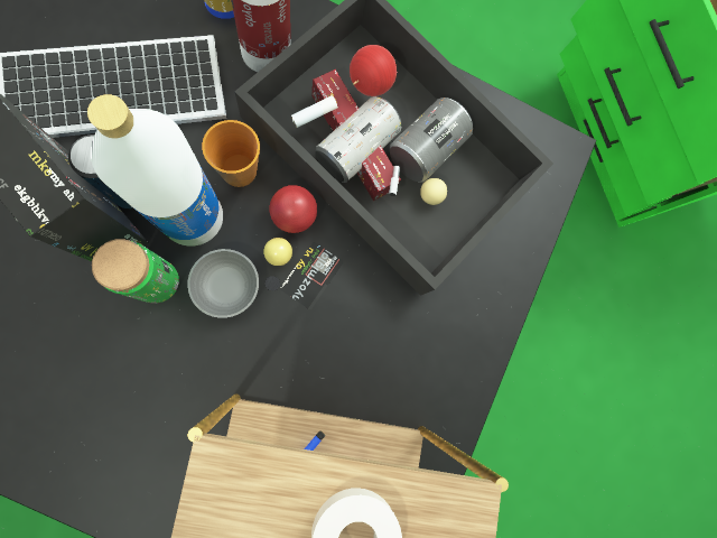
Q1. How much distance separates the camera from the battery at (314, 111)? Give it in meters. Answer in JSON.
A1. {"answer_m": 0.664}

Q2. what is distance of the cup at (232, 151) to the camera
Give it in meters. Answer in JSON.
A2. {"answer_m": 0.690}

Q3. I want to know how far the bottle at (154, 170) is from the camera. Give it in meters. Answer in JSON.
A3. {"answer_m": 0.433}

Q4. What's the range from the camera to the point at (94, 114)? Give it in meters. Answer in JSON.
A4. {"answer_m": 0.376}

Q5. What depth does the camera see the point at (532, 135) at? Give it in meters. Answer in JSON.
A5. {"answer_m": 0.774}

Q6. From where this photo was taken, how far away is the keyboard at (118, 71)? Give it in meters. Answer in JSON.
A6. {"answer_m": 0.687}

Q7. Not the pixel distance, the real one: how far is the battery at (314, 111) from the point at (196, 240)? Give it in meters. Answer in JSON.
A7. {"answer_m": 0.242}

